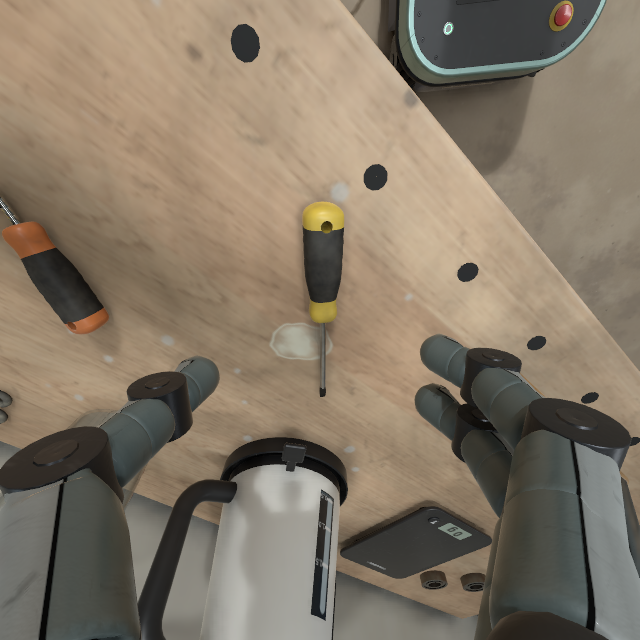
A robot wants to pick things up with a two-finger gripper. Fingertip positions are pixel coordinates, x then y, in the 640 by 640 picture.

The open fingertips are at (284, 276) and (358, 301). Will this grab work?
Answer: Yes

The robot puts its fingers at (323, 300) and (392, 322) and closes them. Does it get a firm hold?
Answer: No

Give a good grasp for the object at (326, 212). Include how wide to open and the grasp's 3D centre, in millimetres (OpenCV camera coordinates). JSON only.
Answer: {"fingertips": [[292, 263], [353, 264]], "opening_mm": 53, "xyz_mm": [3, -49, 258]}

